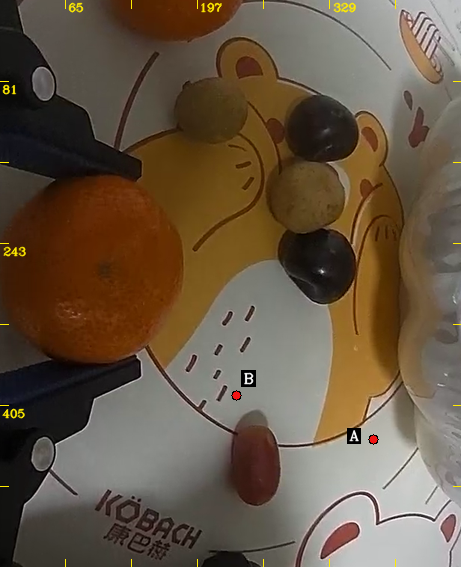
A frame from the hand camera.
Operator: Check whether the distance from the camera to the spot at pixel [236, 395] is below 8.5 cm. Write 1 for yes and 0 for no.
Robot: 0
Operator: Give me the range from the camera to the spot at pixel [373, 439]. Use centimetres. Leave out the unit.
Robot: 21.2
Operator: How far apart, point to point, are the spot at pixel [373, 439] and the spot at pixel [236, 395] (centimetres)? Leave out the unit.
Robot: 9.1
